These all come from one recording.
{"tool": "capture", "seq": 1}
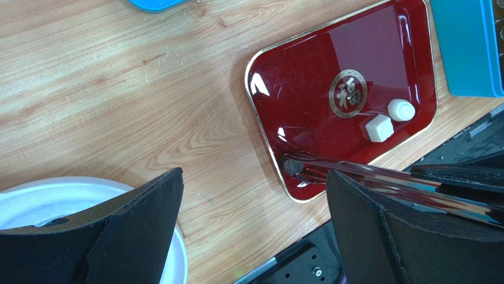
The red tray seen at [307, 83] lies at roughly 27.3 cm from the camera.
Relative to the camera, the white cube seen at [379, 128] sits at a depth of 30.3 cm.
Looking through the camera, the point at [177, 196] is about 13.7 cm away.
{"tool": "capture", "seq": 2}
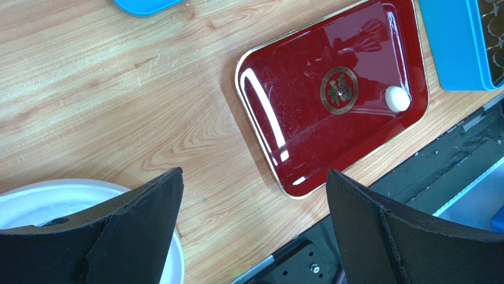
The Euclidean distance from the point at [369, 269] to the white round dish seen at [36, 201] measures 23.7 cm.
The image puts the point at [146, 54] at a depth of 22.0 cm.
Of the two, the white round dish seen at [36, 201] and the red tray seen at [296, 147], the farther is the red tray.
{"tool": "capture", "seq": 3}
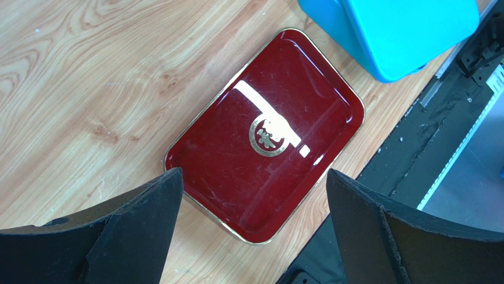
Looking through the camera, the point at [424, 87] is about 40.6 cm away.
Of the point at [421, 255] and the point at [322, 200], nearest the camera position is the point at [421, 255].
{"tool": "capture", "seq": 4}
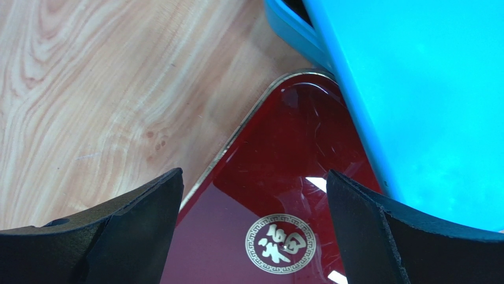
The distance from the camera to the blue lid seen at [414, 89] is 10.1 cm.
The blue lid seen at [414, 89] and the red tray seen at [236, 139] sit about 11.3 cm from each other.
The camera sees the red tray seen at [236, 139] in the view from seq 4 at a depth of 18.2 cm.
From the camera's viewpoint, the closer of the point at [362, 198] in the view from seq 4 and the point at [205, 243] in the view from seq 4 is the point at [362, 198] in the view from seq 4.
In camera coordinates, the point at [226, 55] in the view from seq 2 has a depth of 24.7 cm.
